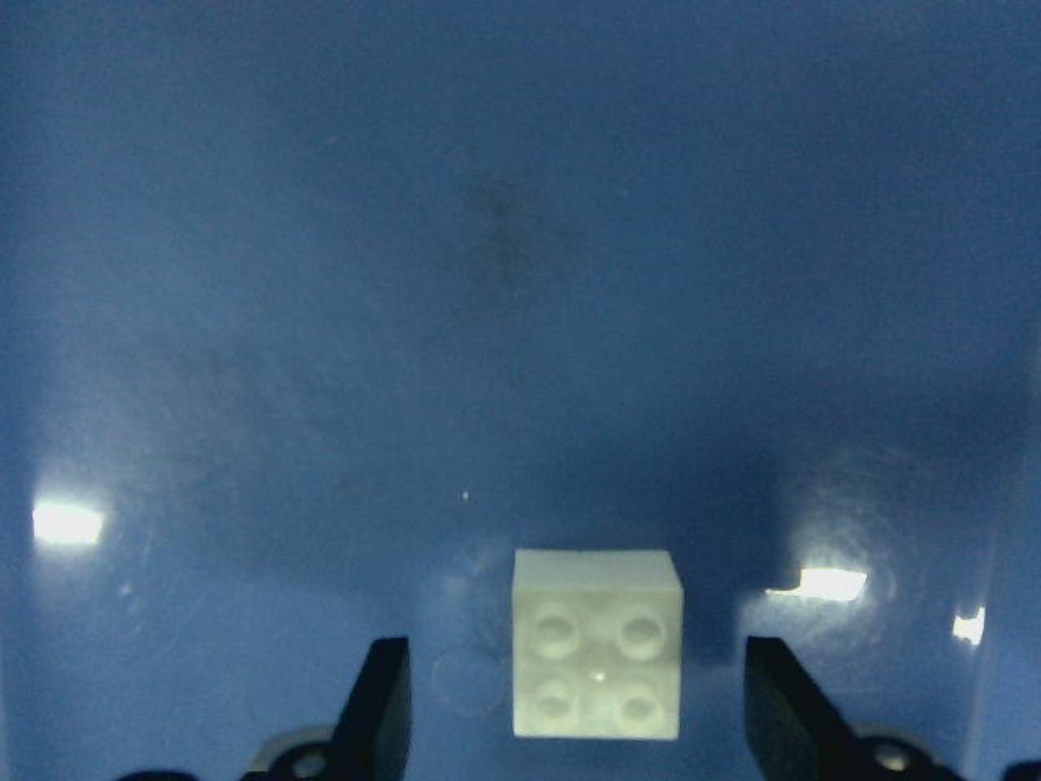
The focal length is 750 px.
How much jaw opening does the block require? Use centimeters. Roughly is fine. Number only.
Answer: 3
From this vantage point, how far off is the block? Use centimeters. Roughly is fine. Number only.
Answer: 15
